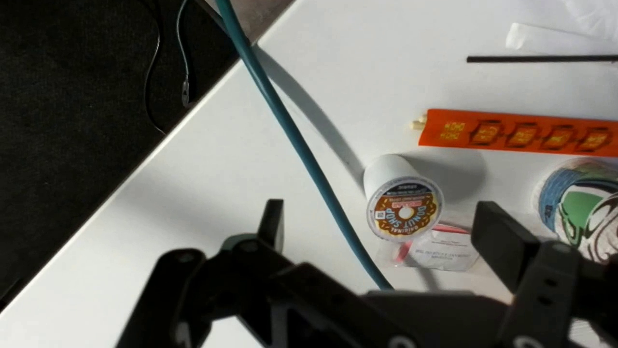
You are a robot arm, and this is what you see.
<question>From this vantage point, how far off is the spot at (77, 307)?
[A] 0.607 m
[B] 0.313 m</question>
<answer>B</answer>
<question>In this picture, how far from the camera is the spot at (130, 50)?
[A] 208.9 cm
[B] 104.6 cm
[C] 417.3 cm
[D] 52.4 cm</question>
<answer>B</answer>
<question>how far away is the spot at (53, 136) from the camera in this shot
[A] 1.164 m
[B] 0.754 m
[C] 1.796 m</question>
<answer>A</answer>
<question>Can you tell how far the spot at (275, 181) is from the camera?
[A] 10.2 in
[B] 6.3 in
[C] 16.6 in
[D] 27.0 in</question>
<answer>A</answer>
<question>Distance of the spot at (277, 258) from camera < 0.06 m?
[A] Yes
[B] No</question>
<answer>B</answer>
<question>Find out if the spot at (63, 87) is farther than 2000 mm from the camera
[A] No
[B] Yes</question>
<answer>A</answer>
